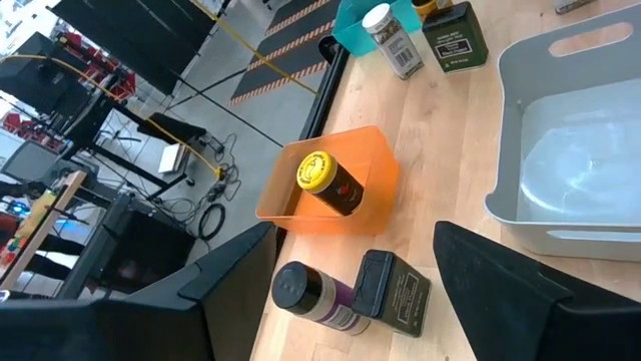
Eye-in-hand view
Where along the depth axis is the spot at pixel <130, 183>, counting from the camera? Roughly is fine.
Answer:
3.29 m.
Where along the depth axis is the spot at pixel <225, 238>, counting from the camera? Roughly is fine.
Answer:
2.15 m.
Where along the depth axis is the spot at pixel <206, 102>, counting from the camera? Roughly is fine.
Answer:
3.89 m.
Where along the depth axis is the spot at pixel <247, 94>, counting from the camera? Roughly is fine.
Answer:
3.19 m.
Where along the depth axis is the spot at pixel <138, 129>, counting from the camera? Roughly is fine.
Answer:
3.03 m.
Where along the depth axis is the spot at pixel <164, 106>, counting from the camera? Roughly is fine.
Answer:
4.69 m.
